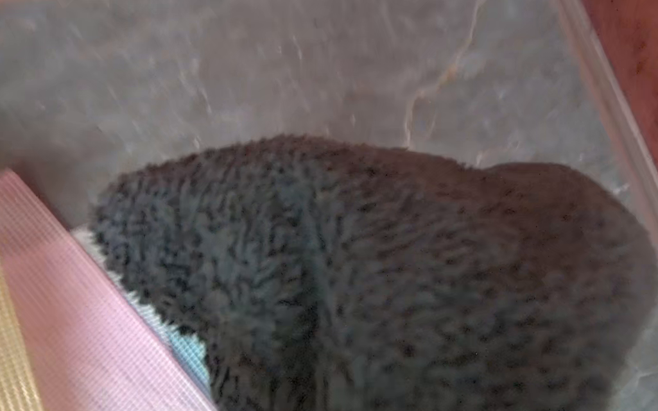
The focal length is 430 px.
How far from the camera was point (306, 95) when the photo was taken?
0.323 m

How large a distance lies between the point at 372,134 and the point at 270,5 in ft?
0.428

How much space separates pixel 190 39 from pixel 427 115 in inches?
7.50

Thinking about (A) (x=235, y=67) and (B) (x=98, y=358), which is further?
(A) (x=235, y=67)

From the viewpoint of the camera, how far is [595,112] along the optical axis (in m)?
0.318

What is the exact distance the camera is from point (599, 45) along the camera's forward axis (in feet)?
1.113

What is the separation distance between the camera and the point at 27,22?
13.44 inches

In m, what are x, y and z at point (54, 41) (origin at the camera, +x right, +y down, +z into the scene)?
(-0.209, -0.117, 0.337)

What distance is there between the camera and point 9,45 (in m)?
0.336

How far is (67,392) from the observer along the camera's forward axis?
27.2 centimetres

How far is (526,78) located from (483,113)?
4.6cm

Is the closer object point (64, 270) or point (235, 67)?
point (64, 270)

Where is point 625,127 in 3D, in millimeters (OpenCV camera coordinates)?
(236, -58, 330)

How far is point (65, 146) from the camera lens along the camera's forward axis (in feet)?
1.032

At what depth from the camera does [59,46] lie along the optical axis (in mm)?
335

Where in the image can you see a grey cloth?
[370, 333]

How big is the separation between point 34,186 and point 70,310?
0.287 feet
